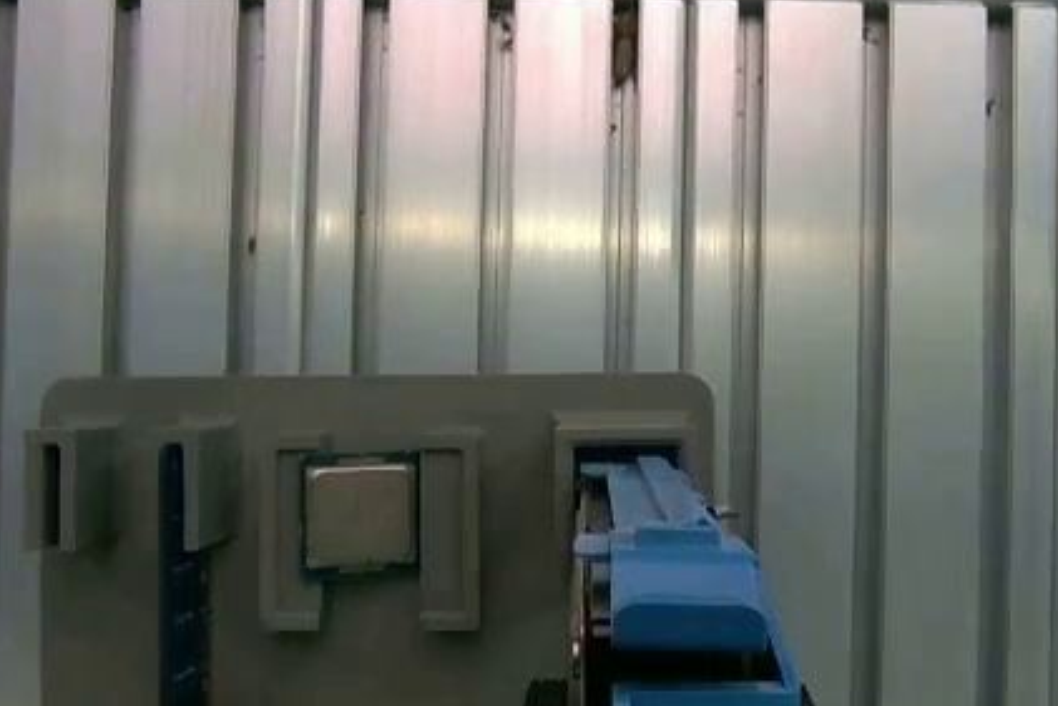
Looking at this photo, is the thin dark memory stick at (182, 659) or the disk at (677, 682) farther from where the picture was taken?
the thin dark memory stick

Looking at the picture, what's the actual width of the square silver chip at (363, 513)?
3 cm

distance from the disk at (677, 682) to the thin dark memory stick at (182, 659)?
22 cm

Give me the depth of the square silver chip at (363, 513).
30 cm

